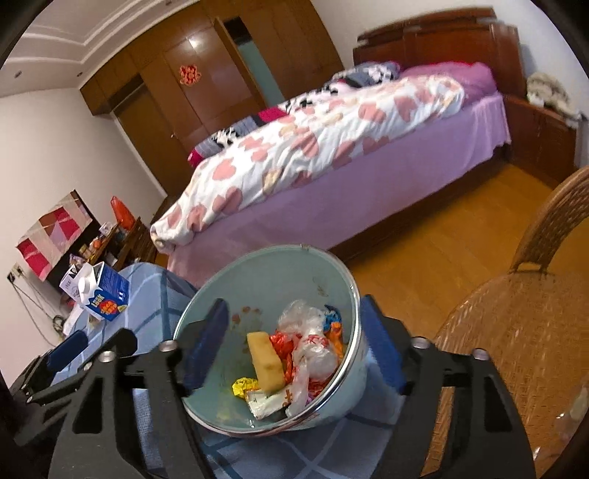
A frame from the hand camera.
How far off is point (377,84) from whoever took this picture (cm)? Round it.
around 129 centimetres
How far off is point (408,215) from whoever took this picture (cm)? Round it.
around 97 centimetres
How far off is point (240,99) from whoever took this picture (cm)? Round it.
around 266 centimetres
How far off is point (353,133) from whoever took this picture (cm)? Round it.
around 67 centimetres
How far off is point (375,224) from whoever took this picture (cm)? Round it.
around 94 centimetres
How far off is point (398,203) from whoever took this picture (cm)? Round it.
around 86 centimetres
